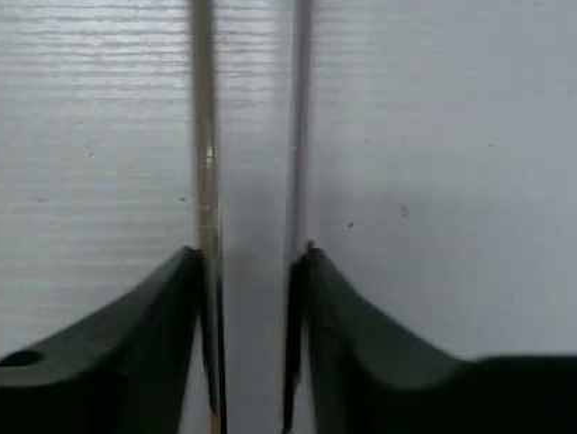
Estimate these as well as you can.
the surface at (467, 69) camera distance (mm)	178
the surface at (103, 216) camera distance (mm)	173
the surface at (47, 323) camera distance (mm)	177
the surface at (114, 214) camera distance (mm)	174
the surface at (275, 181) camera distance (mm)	177
